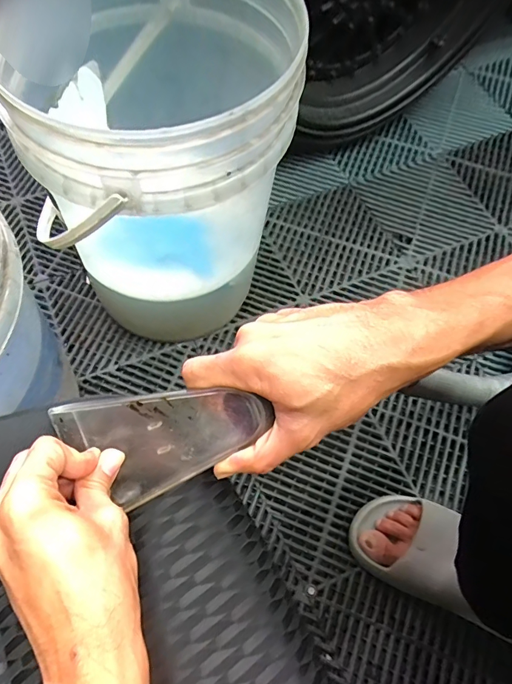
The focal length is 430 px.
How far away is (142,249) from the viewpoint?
577 mm

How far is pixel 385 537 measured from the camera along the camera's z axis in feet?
1.80

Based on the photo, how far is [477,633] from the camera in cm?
52.7

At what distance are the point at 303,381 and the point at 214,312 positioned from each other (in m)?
0.40

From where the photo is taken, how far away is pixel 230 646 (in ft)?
0.84

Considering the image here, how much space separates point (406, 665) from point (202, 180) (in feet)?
1.97

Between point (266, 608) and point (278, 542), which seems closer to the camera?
point (266, 608)

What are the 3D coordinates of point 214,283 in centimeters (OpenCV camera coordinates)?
(-5.9, -7.4, 57.8)

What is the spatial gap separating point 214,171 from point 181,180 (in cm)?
3.2

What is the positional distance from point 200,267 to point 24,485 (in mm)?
409

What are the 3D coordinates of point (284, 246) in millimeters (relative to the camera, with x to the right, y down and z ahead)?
(45, -165, 803)

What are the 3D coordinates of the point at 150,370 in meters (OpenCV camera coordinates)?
(-0.169, 0.047, 0.657)

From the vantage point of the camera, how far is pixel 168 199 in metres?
0.41

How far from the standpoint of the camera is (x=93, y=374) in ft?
2.12

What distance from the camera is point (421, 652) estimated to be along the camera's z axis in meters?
0.52

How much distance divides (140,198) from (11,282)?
0.447 feet

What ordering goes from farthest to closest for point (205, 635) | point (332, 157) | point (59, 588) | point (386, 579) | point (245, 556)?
point (332, 157), point (386, 579), point (245, 556), point (205, 635), point (59, 588)

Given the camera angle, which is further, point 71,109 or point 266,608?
point 71,109

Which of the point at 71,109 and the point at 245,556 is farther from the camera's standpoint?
the point at 71,109

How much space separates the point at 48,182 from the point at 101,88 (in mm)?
243

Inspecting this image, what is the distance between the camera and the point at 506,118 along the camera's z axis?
100.4 centimetres

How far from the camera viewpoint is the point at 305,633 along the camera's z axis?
0.28 metres

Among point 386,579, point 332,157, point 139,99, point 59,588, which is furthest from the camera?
point 332,157
